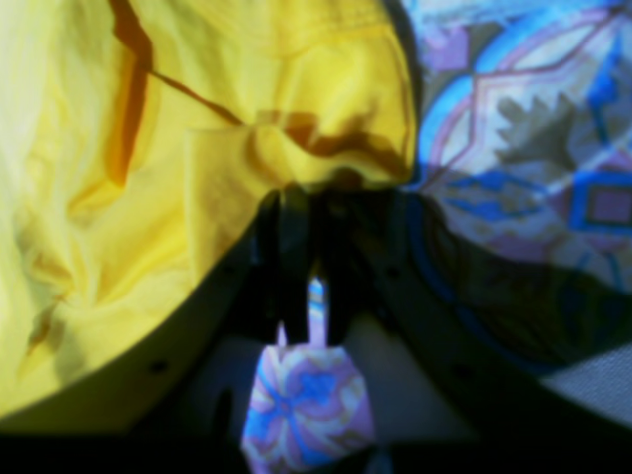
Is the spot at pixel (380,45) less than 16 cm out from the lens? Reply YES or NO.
YES

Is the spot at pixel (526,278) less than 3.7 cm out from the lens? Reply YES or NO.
NO

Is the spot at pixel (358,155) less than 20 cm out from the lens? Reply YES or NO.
YES

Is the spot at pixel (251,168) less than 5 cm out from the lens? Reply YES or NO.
NO

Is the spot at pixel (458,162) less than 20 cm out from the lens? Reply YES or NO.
YES

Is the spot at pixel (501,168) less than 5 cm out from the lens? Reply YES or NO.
NO

